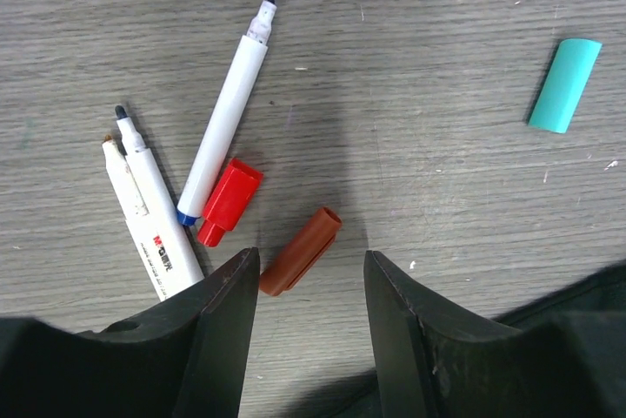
[request] Does the TCP fall short of the blue-ended pen located at <224, 121> after 6 cm along its heading?
[reply] no
[request] Hey, is the hand aimed at the blue-ended pen located at <224, 121> to within about 2 cm?
[reply] no
[request] Measured only along the gripper's pointing direction, how far away from the fingertips is the teal cap located at <565, 84>? No need to be exact.
[reply] 3 cm
[request] What's the distance from my viewpoint to the brown cap located at <300, 253>? No need to be exact.
[reply] 15 cm
[request] sideways offset the red cap located at <229, 201> vs gripper
No need to be exact.
[reply] 3 cm to the left
[request] The teal cap located at <565, 84> on the left side of the tool?
[reply] no
[request] Along the gripper's forward direction, how far do the fingertips have left to the red cap located at <229, 201>? No need to be exact.
[reply] 1 cm
